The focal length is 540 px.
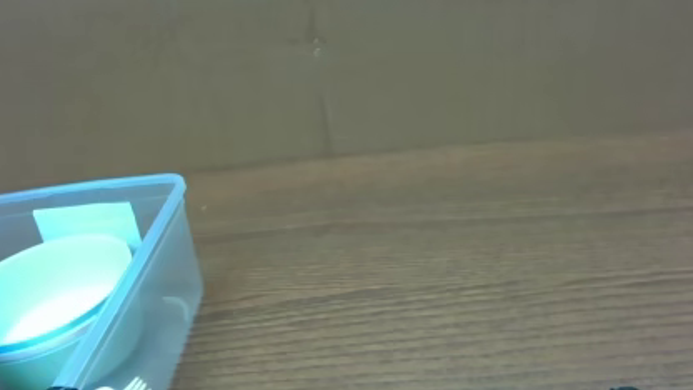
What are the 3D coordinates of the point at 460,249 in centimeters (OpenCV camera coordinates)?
(9.3, 4.4, 44.1)

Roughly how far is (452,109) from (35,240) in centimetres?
42.5

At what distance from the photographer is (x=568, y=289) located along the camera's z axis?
1.242 ft

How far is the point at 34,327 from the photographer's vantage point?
0.38m

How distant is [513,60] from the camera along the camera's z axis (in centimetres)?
56.8

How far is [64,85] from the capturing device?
24.69 inches

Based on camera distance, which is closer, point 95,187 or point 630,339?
point 630,339

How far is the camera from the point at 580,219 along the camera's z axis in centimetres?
45.3

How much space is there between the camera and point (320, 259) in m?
0.46

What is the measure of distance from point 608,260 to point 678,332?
0.08 m

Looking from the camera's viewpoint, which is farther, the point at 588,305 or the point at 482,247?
the point at 482,247

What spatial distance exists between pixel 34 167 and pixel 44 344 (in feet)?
1.49

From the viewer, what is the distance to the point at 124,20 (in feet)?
1.92

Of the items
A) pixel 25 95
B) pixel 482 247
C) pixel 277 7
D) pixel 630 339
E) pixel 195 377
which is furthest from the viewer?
pixel 25 95

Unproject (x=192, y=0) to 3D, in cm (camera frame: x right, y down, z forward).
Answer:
(-16.1, -20.2, 56.8)

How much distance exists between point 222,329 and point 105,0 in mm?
392

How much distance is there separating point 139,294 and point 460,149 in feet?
1.35

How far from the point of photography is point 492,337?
34.8cm

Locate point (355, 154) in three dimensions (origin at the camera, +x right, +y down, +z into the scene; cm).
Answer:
(1.0, -4.7, 63.6)

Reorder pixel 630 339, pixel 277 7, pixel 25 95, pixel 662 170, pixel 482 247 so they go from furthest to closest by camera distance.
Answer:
pixel 25 95 → pixel 277 7 → pixel 662 170 → pixel 482 247 → pixel 630 339

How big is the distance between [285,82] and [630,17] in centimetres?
35.3

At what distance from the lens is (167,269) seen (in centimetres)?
34.9

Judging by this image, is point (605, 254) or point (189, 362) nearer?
point (189, 362)
